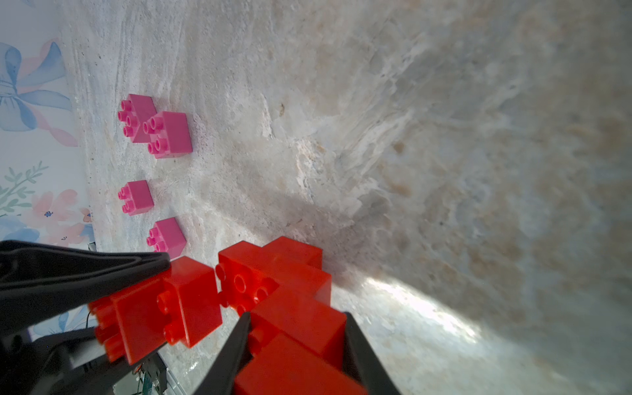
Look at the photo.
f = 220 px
How far would the fingers have to move in a straight line to touch the square pink studded plastic brick at (x=168, y=240)? Reply in plain English. Answer: Something like 18.6 centimetres.
Euclidean distance, fingertips → the pink lego brick at (x=135, y=194)? Reply in plain English. Answer: Approximately 25.7 centimetres.
